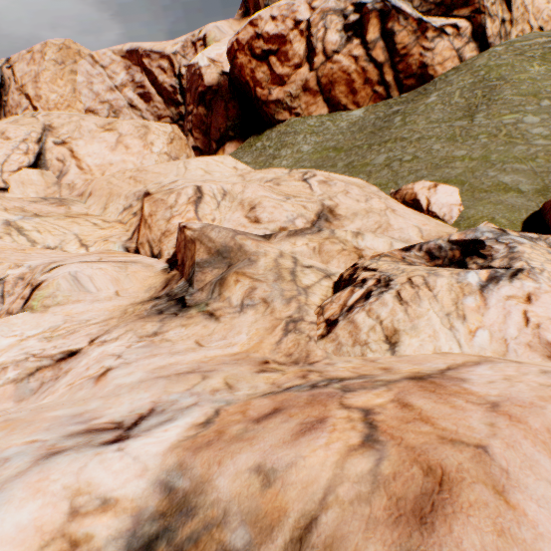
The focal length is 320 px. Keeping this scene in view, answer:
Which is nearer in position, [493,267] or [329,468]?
[329,468]

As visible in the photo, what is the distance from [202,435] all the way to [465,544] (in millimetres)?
2256

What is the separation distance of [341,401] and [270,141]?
35.0 metres

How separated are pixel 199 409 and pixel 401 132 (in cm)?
2638

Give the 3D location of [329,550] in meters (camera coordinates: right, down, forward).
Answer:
(0.29, 1.49, 1.72)

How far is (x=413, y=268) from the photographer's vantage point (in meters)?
6.67

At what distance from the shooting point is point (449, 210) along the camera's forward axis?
1426 cm

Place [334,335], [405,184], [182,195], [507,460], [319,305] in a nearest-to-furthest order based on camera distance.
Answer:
[507,460]
[334,335]
[319,305]
[182,195]
[405,184]

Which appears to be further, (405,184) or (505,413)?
(405,184)

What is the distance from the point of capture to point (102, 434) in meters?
3.34

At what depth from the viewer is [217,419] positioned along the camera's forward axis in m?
3.48

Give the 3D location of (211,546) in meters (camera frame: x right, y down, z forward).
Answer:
(-0.41, 1.73, 2.03)

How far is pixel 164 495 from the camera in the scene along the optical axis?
2.52m

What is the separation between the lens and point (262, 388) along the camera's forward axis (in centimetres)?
445

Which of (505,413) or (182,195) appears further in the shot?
(182,195)

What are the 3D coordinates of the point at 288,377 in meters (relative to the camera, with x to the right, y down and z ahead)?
(0.19, 1.50, 4.71)

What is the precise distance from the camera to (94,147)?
1112 inches

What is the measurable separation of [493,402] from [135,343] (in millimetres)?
7037

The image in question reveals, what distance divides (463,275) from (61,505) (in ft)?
20.7

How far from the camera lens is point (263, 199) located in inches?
559

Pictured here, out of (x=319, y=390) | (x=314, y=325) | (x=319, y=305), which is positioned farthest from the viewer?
(x=319, y=305)

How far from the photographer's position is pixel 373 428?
2394mm

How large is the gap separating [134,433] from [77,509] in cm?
85
